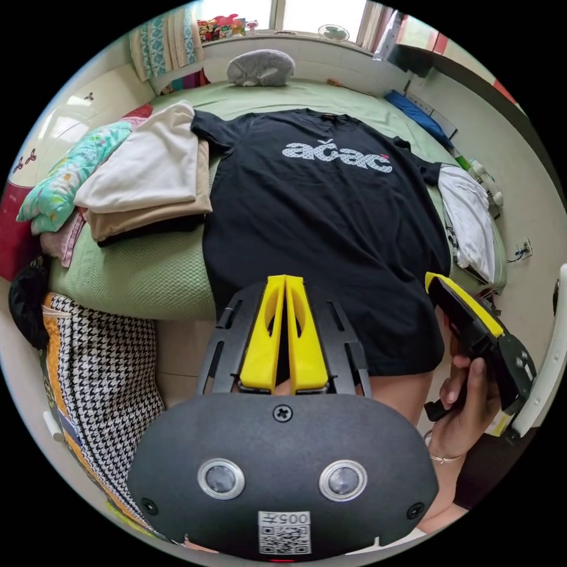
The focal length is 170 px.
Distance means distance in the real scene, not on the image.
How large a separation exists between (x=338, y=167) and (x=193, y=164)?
331 mm

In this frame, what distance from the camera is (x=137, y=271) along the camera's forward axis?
26.0 centimetres

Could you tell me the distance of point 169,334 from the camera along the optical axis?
2.138 ft

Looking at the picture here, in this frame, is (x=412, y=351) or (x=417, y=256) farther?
(x=417, y=256)

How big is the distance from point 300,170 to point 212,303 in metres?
0.350

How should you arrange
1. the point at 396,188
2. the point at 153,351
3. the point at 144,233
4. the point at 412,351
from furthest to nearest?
1. the point at 153,351
2. the point at 396,188
3. the point at 144,233
4. the point at 412,351

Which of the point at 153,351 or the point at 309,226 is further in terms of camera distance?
the point at 153,351

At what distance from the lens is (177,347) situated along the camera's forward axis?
64.4 cm

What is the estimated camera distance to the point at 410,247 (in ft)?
0.955

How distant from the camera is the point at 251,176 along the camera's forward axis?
31.1cm

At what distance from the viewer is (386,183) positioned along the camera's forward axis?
329 mm

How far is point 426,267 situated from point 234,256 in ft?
1.306

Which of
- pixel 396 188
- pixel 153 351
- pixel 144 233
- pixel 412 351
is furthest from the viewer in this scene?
pixel 153 351

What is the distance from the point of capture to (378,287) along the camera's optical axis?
0.265m

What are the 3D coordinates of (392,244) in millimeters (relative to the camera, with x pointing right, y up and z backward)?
(216, 87, -289)

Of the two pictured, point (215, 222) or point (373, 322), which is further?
point (215, 222)

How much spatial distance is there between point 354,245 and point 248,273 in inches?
7.68

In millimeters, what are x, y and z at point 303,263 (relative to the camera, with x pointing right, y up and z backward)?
(31, 41, -279)

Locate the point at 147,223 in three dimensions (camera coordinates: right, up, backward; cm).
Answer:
(-25.4, 11.7, -22.7)

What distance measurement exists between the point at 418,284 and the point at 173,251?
1.609 ft

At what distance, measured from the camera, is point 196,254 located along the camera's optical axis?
28.3 centimetres

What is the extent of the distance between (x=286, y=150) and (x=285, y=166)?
7.4 cm

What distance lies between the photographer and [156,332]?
0.644m
